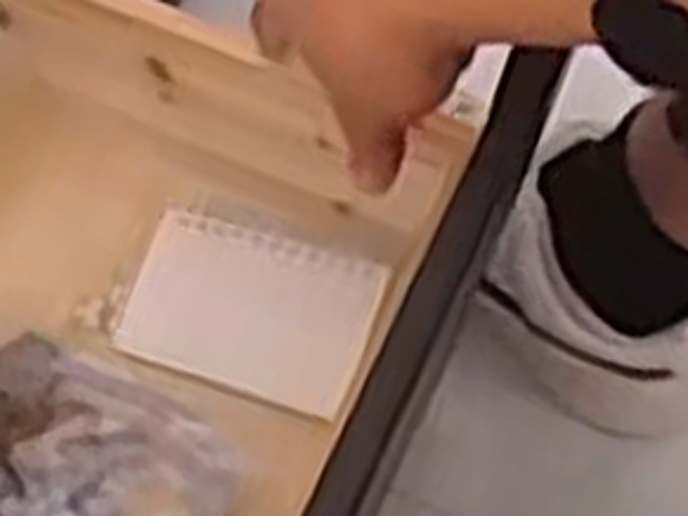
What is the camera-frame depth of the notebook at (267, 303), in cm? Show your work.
Edge pixels: (135, 271), (367, 347)
True size parallel to the image plane ~ 10.5 cm
Apparent size = sqrt((367 - 135)**2 + (347 - 271)**2) = 244 px
Focal length ~ 1830 px
Distance = focal length * true size / apparent size = 1830 * 10.5 / 244 = 78.8 cm
